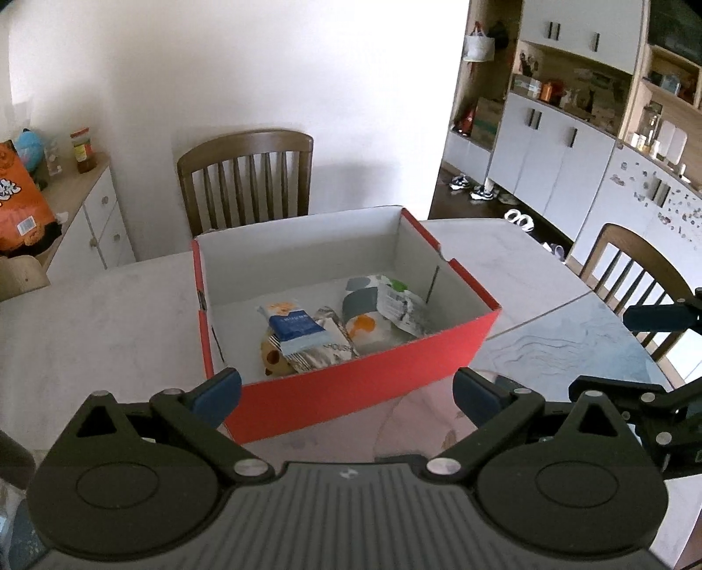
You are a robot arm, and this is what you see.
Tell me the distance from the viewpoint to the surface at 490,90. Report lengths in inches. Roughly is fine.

93

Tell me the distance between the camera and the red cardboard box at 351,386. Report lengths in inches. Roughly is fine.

11

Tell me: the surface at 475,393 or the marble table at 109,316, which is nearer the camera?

surface at 475,393

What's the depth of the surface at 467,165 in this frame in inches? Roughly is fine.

107

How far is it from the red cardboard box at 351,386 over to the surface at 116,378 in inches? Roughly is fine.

11

